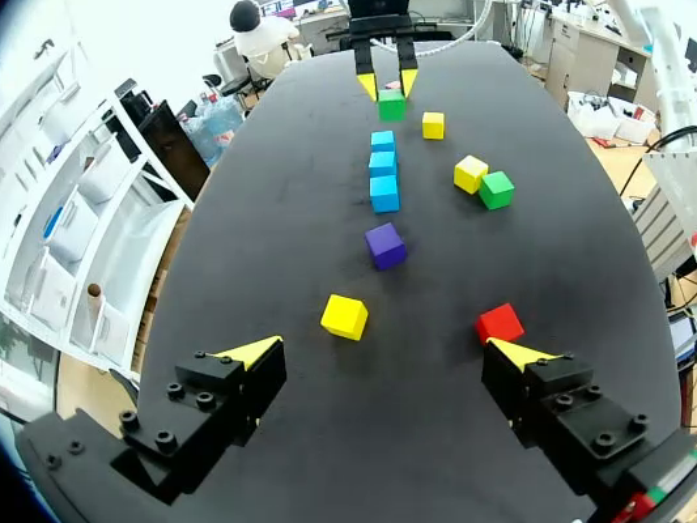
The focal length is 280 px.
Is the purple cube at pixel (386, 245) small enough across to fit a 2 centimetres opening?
No
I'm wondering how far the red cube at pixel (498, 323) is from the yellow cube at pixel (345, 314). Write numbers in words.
Thirteen centimetres
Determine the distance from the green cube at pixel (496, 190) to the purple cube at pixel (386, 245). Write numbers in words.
Fourteen centimetres
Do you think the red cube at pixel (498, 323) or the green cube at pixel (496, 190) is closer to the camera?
The red cube
